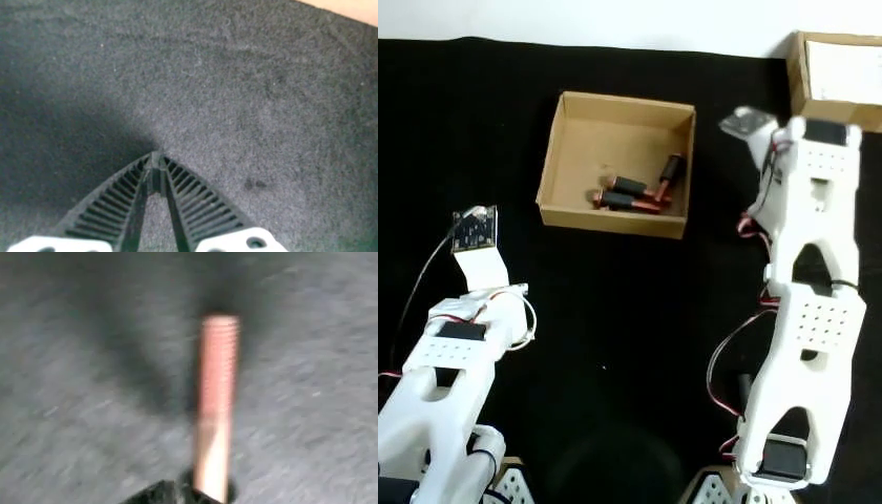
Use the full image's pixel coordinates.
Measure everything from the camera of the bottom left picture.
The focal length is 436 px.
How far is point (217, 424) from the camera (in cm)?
14.4
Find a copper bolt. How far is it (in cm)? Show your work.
Pixel: (215, 394)
Edge pixels: (197, 407), (231, 410)
Apparent span = √((231 − 197)² + (410 − 407)²) = 34 px
Physical span ≈ 1.1 cm
Depth = focal length × physical span / apparent span = 436 × 1.1 / 34 = 14.1 cm
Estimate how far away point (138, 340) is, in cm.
13.2
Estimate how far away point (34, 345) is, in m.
0.132
